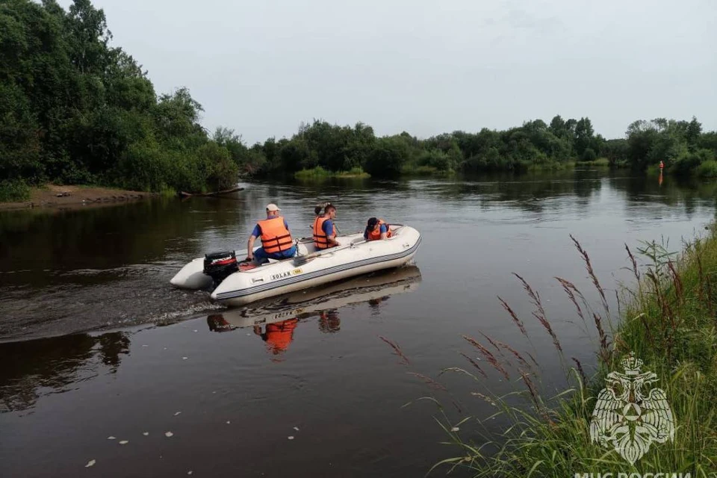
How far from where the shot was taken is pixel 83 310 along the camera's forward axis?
302 inches

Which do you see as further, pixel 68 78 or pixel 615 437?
pixel 68 78

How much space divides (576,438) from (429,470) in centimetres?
142

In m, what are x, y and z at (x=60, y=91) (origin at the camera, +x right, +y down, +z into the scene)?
(-15.95, -7.91, 28.73)

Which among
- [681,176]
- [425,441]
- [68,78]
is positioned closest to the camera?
[425,441]

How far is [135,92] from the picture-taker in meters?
35.2

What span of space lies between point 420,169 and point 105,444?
172 feet

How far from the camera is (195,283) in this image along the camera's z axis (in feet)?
28.5

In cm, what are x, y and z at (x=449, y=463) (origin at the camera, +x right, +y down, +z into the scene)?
(71, 175, 418)

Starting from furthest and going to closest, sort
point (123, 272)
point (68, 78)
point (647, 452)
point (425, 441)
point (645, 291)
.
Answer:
point (68, 78)
point (123, 272)
point (645, 291)
point (425, 441)
point (647, 452)

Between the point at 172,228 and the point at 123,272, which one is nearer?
the point at 123,272

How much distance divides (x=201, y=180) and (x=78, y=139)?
6572 mm

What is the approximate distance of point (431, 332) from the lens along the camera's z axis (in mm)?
7027

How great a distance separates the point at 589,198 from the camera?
24.0 m

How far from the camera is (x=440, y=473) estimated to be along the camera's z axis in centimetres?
402

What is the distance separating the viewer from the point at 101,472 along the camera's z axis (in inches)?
160

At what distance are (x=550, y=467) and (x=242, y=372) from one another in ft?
12.3

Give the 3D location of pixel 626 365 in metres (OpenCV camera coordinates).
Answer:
(1.86, 0.88, 3.71)

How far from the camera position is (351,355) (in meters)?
6.33

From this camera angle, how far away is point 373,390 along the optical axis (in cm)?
538

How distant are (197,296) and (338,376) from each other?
3.67m

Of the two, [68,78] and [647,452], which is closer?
[647,452]

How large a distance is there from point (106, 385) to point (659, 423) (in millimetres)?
5062
